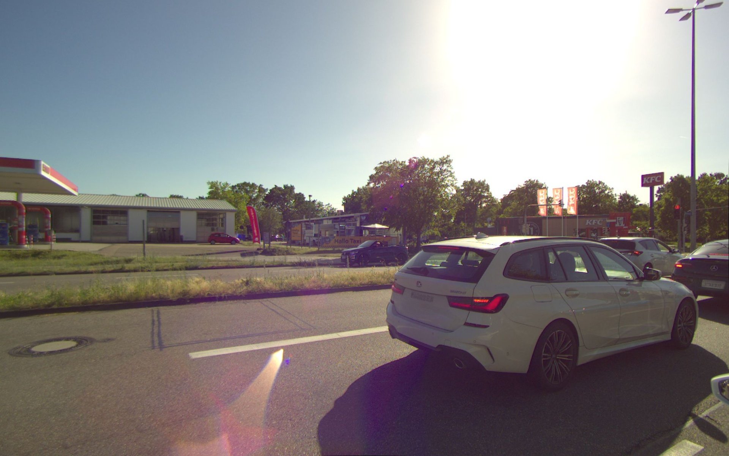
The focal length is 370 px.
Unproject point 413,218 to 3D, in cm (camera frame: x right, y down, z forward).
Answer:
(394, -97, 3178)

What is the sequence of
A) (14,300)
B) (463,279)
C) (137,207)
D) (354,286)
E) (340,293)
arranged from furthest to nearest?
(137,207), (354,286), (340,293), (14,300), (463,279)

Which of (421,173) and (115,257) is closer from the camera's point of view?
(115,257)

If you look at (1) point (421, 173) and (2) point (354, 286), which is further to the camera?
(1) point (421, 173)

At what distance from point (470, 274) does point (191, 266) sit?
59.6 feet

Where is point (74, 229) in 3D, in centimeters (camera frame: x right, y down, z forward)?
(-3570, -15, 4563)

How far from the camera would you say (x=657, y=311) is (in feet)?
15.5

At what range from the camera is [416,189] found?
32.9 meters

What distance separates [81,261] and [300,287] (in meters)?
17.7

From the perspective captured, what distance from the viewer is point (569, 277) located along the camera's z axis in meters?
3.99

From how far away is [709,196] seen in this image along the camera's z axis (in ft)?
215

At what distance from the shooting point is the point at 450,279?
3.51 m

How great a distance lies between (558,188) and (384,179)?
36.9 metres

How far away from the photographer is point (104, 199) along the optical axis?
48.7 metres

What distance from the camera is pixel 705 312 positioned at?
23.8 ft

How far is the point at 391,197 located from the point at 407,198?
4.43 ft

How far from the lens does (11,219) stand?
34.2 m

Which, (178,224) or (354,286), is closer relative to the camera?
(354,286)

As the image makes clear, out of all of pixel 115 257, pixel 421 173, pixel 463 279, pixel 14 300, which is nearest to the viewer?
pixel 463 279

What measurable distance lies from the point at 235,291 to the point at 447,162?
27946 mm

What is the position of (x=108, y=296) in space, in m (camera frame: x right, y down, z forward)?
(-4.97, 1.21, 7.18)

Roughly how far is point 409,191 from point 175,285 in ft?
81.4

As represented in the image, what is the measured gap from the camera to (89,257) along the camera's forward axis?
21619 mm
